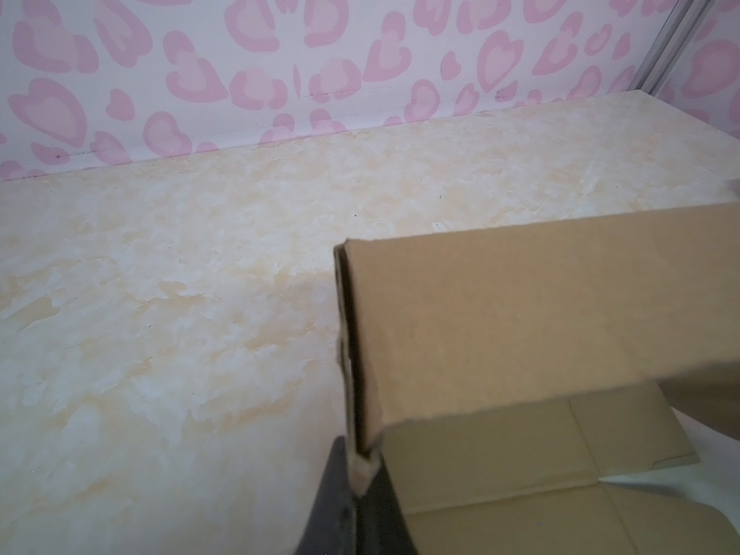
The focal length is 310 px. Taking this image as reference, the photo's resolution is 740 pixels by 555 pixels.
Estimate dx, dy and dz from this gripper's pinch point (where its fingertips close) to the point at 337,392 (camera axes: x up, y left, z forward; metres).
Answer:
(-0.026, 0.018, 0.126)

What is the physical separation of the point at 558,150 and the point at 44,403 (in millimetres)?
580

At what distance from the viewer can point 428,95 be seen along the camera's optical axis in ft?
1.596

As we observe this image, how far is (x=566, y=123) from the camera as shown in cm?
47.4

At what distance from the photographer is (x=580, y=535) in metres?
0.168

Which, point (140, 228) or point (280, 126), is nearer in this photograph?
point (140, 228)

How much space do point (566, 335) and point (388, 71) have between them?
47.4cm

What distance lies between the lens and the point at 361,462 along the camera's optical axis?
3.09 inches

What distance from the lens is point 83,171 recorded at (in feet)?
1.246

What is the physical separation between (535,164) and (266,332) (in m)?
0.376

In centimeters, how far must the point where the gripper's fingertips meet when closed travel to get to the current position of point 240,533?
13.1

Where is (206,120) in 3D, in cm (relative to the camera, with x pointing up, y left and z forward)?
(20.3, 22.8, 42.0)

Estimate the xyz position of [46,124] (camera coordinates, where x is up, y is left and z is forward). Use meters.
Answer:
(0.180, 0.407, 0.367)

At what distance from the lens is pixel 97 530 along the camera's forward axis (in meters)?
0.167

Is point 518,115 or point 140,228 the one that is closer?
point 140,228

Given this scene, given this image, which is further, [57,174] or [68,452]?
[57,174]

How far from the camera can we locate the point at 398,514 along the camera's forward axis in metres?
0.065

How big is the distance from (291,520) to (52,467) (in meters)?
0.156

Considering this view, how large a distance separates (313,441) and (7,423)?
211 mm

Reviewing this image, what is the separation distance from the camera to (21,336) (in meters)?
0.238

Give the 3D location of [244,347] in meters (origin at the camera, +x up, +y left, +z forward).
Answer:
(-0.051, 0.099, 0.239)

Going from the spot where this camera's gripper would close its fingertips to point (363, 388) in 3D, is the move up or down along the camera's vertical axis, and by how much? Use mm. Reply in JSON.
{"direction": "up", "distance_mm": 29}

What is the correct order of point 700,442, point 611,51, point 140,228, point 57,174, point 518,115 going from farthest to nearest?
point 611,51, point 518,115, point 57,174, point 140,228, point 700,442

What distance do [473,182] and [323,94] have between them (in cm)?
24.3

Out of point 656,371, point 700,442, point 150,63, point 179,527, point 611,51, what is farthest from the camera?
point 611,51

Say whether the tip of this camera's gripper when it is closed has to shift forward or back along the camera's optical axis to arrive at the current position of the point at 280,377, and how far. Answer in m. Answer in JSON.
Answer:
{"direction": "forward", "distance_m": 0.132}

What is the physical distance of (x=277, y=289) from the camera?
0.274 m
